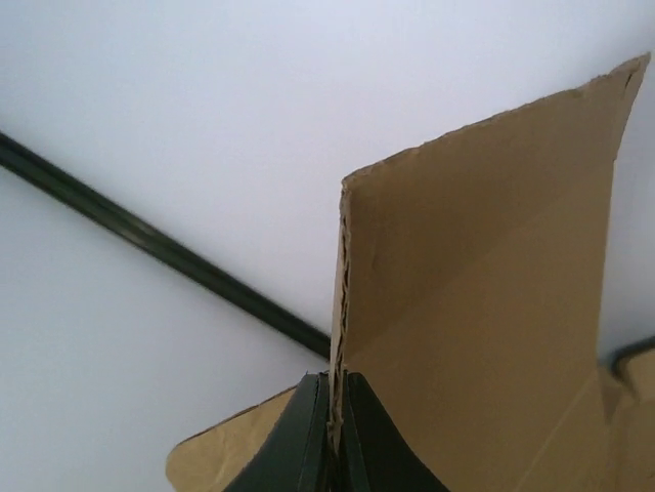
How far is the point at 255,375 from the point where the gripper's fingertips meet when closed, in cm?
51.4

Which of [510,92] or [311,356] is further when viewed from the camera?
[311,356]

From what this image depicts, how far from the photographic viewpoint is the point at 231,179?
1.602 ft

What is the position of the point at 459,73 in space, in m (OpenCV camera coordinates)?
(0.121, -0.167, 0.378)

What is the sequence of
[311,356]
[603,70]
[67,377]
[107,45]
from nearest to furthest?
[603,70] → [107,45] → [67,377] → [311,356]

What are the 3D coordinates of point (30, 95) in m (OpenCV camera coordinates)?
(-0.351, -0.179, 0.462)

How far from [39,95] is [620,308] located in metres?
0.77

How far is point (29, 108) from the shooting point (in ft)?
1.54

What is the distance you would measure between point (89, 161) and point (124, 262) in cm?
13.7

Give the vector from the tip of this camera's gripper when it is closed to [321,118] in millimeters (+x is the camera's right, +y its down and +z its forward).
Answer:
(-11, -174, 331)

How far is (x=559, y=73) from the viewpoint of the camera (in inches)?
14.17

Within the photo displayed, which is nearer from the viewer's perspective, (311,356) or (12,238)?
(12,238)

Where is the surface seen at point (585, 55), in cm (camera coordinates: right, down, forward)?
(22.3, -17.0, 34.8)

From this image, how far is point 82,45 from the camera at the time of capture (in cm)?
42.3

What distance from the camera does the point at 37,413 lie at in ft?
1.56

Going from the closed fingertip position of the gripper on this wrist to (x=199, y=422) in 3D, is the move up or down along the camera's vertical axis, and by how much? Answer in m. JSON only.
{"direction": "down", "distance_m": 0.193}

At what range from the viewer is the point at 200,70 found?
1.365 feet

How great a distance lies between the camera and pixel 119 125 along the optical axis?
0.47m

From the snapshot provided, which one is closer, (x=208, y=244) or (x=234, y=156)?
(x=234, y=156)

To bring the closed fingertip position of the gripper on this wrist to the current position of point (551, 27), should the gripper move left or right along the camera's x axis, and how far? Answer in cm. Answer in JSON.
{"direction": "right", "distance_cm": 18.9}

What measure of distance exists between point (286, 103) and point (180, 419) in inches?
16.37

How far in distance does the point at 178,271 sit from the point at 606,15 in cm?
54.5

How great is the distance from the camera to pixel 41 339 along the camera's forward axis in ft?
1.60

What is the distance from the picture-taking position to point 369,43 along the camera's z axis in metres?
0.38

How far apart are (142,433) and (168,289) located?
185 millimetres

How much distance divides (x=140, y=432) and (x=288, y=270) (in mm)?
279

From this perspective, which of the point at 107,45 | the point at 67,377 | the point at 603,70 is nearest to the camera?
the point at 603,70
